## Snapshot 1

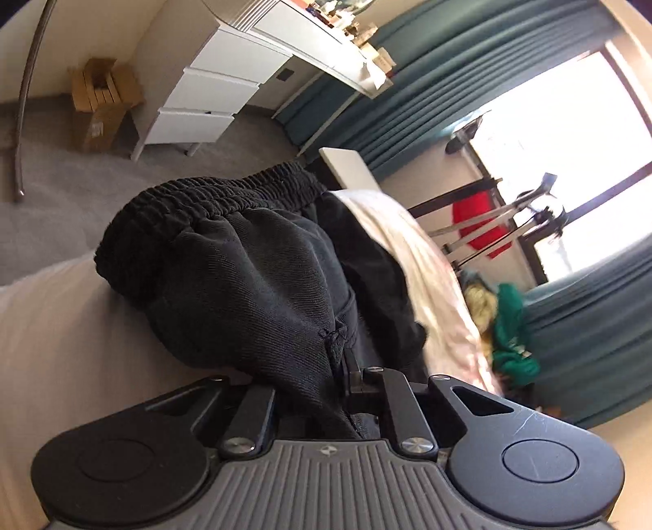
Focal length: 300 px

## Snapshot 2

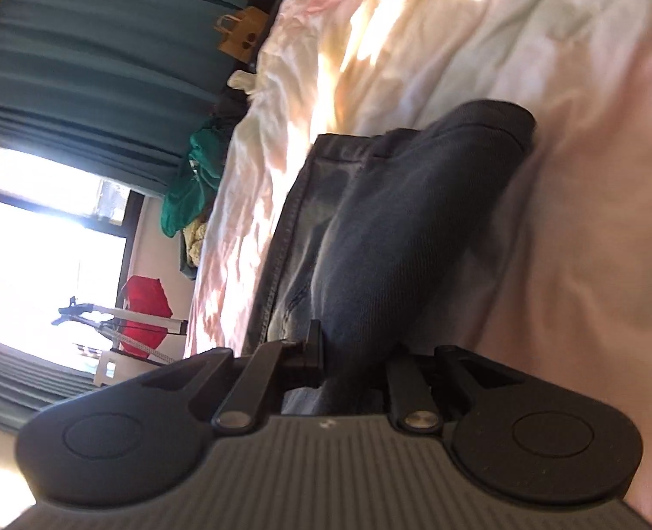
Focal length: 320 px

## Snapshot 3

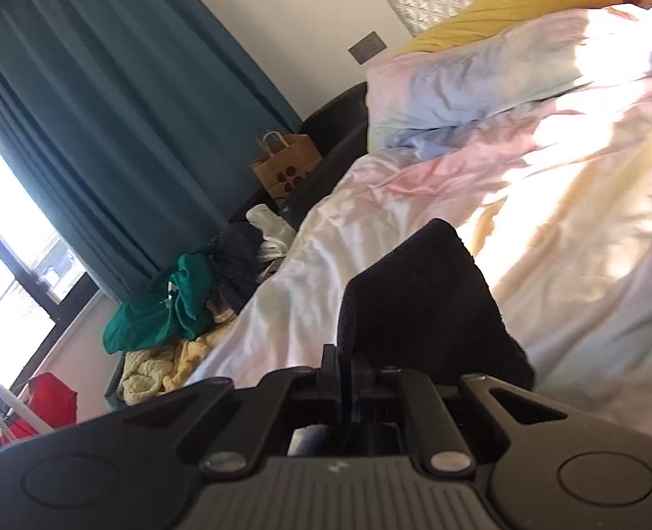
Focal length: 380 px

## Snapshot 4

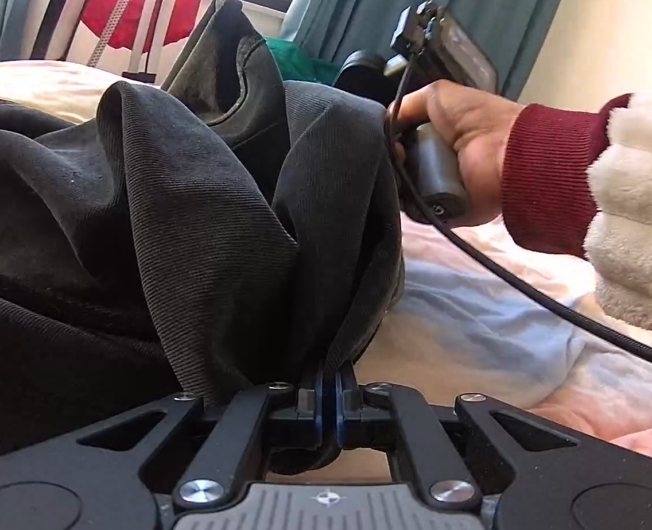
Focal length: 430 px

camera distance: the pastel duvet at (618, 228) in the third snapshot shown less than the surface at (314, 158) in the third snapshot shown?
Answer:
Yes.
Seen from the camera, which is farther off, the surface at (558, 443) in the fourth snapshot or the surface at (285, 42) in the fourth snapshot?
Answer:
The surface at (285, 42) in the fourth snapshot is deeper.
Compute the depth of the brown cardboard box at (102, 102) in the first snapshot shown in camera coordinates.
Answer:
About 65.5cm from the camera.
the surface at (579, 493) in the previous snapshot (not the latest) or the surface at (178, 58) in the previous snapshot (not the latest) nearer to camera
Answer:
Looks like the surface at (579, 493) in the previous snapshot (not the latest).
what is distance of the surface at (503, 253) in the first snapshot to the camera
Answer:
About 162.7cm from the camera.
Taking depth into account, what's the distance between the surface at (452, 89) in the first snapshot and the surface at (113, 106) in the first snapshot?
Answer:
Roughly 163.9cm.
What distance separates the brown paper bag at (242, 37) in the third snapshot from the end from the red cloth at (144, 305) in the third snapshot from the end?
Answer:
Looks like 134.6cm.
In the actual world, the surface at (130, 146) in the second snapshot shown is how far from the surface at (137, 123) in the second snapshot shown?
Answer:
Around 12.5cm, point to point.
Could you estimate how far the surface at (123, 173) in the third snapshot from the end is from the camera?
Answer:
It's roughly 133.7cm from the lens.
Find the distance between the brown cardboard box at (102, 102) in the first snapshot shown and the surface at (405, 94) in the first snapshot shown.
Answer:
Roughly 154.3cm.
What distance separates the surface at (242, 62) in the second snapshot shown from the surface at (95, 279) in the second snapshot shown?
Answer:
Approximately 152.1cm.
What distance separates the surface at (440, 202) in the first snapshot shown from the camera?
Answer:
Its depth is about 100.3cm.
